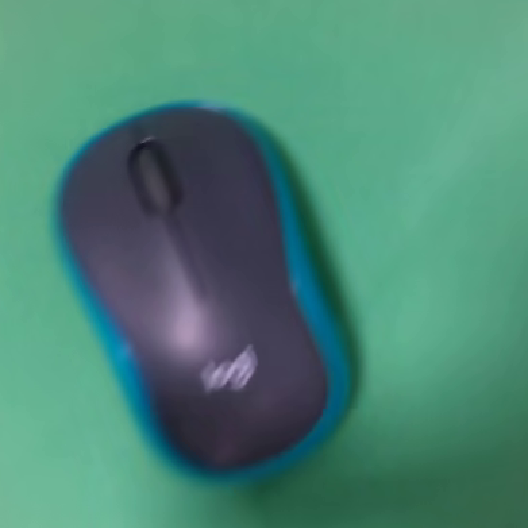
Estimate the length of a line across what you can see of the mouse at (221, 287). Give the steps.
Physical size ≈ 4.8 cm
Edges: (97, 331), (310, 257)
Size in the image = √((310 - 97)² + (331 - 257)²) = 225 px
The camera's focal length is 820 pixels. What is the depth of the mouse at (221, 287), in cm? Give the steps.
Depth = focal length × physical size / size in the image = 820 × 4.8 / 225 = 17.5 cm
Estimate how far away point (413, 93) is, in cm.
19.7
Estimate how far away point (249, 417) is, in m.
0.168
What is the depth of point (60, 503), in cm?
18.4
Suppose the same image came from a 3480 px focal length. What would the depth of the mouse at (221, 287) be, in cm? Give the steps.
Depth = focal length × physical size / size in the image = 3480 × 4.8 / 225 = 74.2 cm
